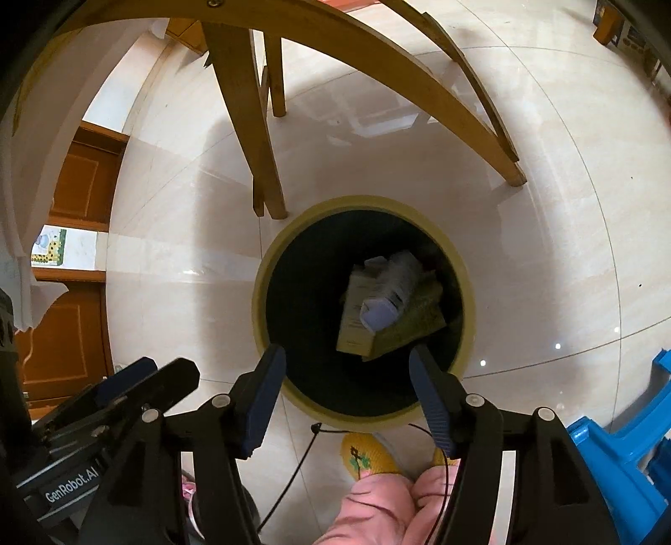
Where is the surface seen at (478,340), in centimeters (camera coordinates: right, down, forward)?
(22.4, 9.0, 39.2)

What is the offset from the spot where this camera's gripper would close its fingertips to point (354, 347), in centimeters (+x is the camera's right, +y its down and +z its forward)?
(0.9, 4.9, 23.0)

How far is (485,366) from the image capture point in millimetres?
386

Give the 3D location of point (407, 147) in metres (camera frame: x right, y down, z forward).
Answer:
(0.120, -0.280, 0.449)

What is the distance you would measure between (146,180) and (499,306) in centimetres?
148.9

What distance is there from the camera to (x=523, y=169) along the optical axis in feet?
1.166

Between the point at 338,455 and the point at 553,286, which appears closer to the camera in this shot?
the point at 553,286

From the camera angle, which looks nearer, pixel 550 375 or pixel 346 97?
pixel 550 375

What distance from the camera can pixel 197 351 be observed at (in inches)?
26.52

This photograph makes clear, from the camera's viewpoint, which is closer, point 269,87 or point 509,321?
point 509,321

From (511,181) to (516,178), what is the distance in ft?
0.040

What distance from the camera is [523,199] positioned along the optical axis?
36.0cm

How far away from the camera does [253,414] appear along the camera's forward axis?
7.3cm

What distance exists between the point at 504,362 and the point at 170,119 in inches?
65.07

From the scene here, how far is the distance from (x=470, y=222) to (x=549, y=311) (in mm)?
213

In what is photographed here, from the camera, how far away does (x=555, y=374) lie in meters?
0.330

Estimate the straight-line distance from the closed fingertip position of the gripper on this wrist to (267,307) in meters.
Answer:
0.177

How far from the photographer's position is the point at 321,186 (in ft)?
1.709

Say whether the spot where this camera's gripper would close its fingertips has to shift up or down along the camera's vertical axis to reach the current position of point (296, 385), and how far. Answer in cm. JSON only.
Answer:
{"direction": "down", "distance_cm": 6.9}

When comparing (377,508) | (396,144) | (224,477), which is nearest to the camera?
(224,477)

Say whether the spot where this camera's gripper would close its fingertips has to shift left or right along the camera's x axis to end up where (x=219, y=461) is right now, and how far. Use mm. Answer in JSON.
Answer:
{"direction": "left", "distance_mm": 35}

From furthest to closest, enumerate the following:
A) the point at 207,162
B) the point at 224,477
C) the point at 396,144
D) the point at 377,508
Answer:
1. the point at 207,162
2. the point at 396,144
3. the point at 377,508
4. the point at 224,477

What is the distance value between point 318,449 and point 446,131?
0.748 metres

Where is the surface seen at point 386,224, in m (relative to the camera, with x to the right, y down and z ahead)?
(0.049, -0.079, 0.313)

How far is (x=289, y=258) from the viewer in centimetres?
29.1

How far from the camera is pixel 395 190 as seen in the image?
45.7cm

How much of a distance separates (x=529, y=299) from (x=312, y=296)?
0.359 meters
